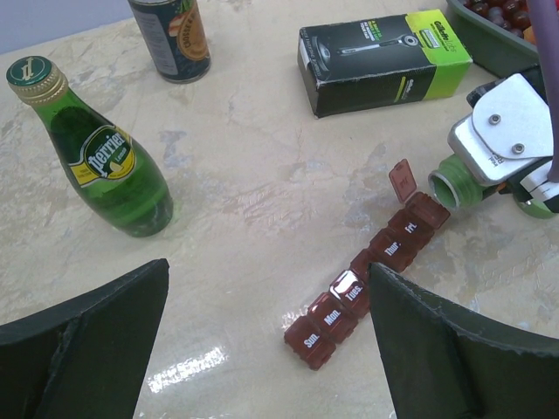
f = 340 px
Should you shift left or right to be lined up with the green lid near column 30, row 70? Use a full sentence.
Relative to the gripper, the green lid near column 30, row 70 is on the left.
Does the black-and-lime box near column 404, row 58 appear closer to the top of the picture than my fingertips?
Yes.
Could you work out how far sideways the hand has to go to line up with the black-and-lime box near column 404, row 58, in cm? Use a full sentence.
Compared with the fingertips, the black-and-lime box sits off to the side by 14.6 centimetres right.
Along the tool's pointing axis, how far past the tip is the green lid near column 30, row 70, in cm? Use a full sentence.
Along the tool axis, the green lid near column 30, row 70 sits beyond the tool tip by 11.3 centimetres.
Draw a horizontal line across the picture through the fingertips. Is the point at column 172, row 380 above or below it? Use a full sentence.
The point at column 172, row 380 appears below the fingertips in the picture.
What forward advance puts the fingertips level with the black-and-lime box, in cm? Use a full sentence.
For the fingertips to be even with the black-and-lime box, the arm must advance 30.4 centimetres.
